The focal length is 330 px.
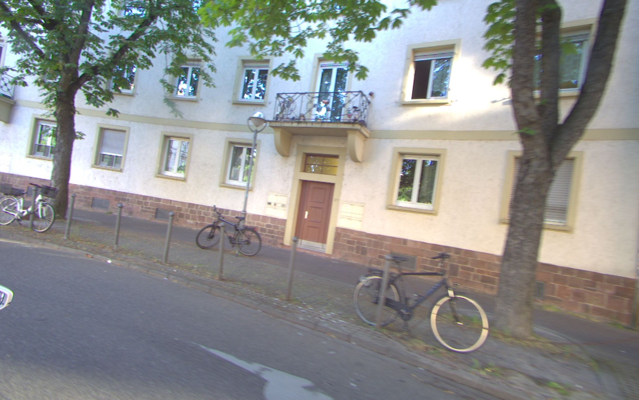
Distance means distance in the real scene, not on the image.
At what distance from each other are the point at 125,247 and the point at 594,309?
10.6m

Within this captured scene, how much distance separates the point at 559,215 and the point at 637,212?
1.33 meters

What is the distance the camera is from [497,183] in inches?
329

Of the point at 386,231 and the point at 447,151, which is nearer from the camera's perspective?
the point at 447,151

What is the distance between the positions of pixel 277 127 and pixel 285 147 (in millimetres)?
746

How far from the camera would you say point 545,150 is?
4.77 m

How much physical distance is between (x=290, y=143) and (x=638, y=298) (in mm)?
9644

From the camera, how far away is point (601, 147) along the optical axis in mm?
7310

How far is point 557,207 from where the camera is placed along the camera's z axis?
7699 millimetres

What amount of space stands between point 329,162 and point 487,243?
22.5ft

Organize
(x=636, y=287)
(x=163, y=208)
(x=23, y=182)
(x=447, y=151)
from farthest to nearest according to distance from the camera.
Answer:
1. (x=23, y=182)
2. (x=163, y=208)
3. (x=447, y=151)
4. (x=636, y=287)

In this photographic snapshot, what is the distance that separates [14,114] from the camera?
45.9 ft

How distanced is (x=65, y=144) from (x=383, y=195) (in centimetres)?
965

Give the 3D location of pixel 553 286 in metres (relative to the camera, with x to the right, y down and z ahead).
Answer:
(5.30, 1.69, 7.48)

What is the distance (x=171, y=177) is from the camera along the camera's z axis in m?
12.8

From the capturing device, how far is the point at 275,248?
10.9 m

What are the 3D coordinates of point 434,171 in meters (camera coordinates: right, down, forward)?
(3.37, -1.07, 9.79)

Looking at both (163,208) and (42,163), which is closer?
(163,208)

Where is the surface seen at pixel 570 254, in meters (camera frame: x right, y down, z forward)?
(5.65, 0.98, 7.44)

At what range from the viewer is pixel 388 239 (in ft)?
31.5

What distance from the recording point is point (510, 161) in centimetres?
824

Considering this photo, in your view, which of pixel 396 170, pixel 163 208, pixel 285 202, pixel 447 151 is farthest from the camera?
pixel 163 208

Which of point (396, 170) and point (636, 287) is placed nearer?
point (636, 287)
